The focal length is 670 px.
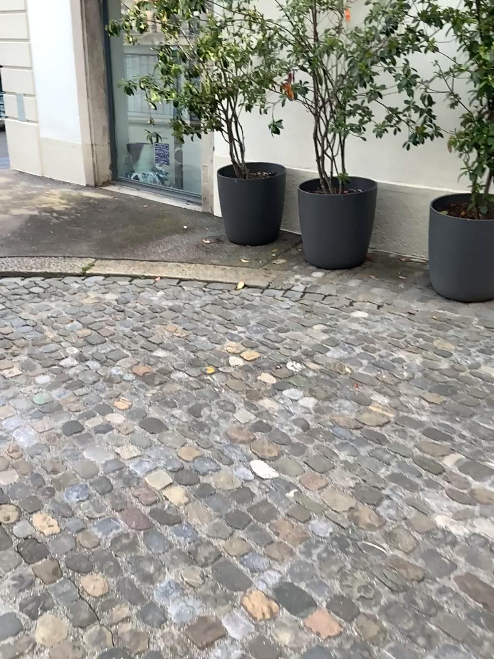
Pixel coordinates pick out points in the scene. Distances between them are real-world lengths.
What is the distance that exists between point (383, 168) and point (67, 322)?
2.47 metres

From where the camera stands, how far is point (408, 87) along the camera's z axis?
3.67 meters

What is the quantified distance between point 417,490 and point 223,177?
3.14 meters

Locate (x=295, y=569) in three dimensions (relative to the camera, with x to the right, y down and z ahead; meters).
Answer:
(0.15, 0.73, 2.04)

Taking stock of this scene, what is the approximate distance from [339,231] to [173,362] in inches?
66.0

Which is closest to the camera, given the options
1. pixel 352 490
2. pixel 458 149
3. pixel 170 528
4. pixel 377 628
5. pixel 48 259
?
pixel 377 628

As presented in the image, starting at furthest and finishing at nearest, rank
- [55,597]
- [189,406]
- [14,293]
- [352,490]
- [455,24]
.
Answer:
1. [14,293]
2. [455,24]
3. [189,406]
4. [352,490]
5. [55,597]

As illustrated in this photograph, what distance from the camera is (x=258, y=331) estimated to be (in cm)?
369

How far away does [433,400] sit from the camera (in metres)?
2.98

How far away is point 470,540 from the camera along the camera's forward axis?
2.15 m

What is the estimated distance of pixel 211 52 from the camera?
155 inches

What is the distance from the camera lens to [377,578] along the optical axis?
2.00 m

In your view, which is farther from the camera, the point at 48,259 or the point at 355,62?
the point at 48,259

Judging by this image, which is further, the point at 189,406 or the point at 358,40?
the point at 358,40

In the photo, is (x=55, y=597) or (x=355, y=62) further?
(x=355, y=62)

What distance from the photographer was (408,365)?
10.8 ft

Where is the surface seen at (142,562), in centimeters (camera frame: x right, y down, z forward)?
(-33, 73, 208)

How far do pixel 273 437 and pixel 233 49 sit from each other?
8.06 ft

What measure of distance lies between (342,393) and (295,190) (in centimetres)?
236

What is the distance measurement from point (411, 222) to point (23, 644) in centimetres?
373

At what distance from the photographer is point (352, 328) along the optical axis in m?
3.73

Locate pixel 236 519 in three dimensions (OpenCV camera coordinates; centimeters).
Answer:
(-4, 64, 226)

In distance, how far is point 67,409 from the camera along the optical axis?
9.72ft
